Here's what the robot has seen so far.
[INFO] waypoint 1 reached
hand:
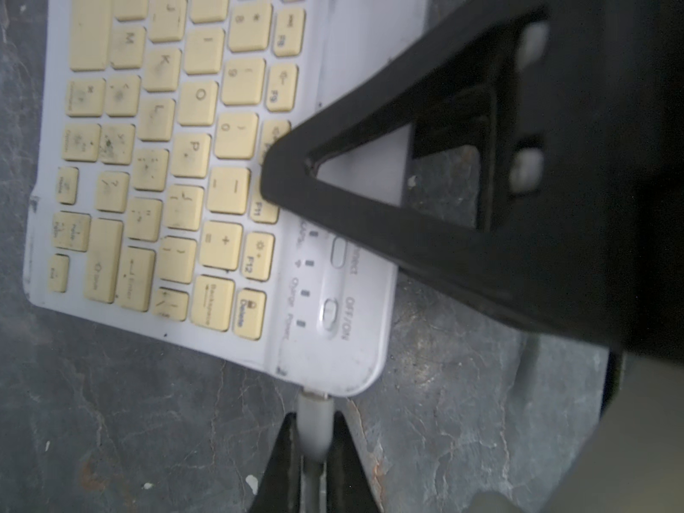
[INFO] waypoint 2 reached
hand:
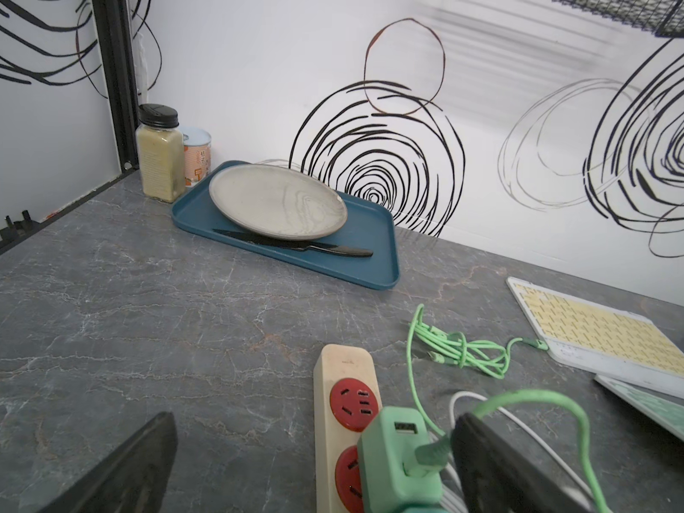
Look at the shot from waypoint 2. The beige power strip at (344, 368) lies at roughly 23 cm from the camera.
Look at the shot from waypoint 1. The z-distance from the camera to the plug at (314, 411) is 8 cm.
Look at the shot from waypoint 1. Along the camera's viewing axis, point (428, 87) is 7 cm out.
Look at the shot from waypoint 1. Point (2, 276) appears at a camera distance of 12 cm.
